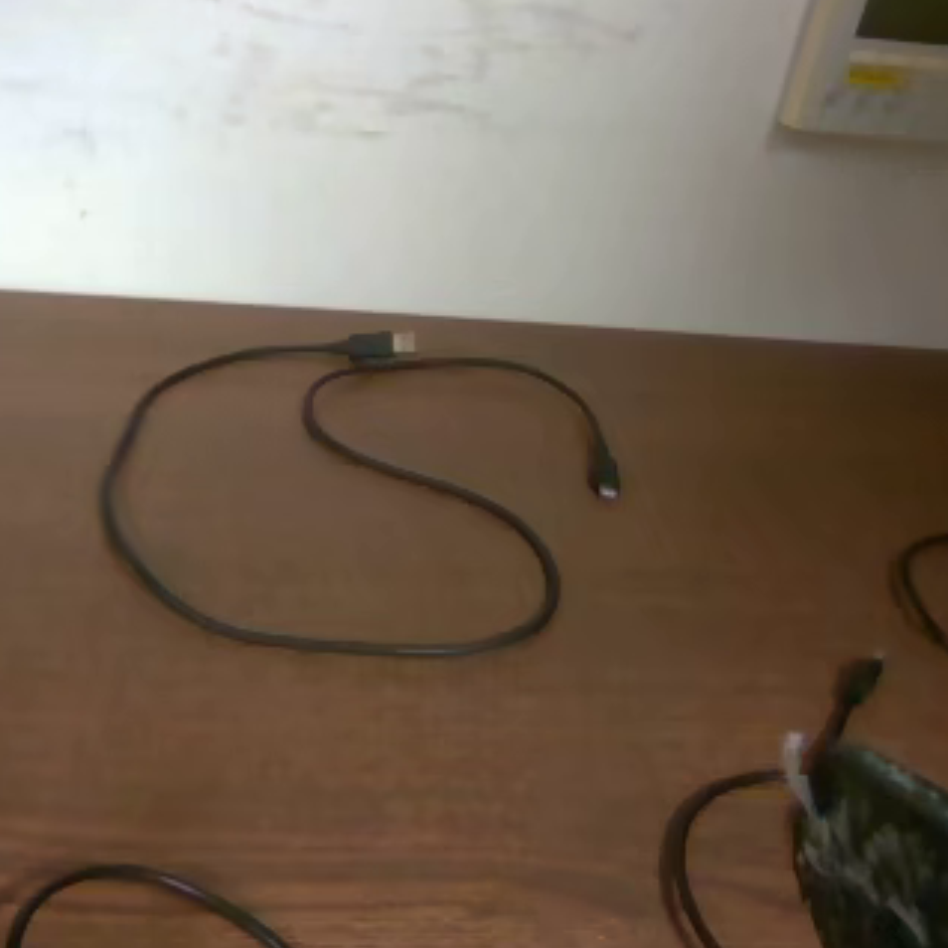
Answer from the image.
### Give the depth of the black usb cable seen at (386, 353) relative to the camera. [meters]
0.561

